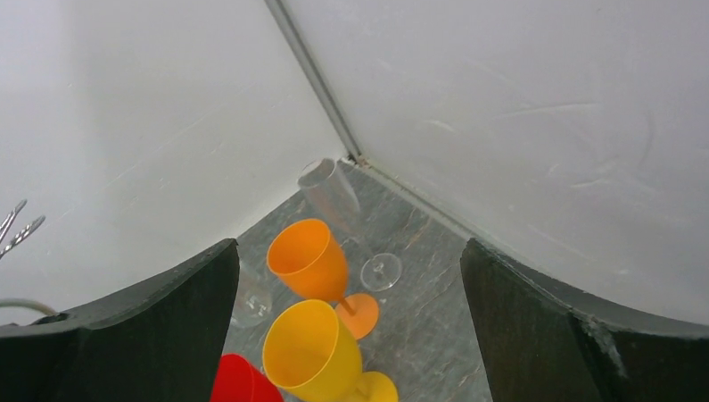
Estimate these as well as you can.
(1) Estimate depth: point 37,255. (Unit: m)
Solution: It's 0.678 m away.
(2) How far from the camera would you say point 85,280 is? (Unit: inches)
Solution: Approximately 28.9 in.
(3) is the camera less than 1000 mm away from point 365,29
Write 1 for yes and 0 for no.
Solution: 1
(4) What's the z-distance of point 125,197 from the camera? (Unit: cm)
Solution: Somewhere near 71.0 cm.
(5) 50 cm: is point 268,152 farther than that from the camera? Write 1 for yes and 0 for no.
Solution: 1
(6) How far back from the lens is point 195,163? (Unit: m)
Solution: Approximately 0.746 m.
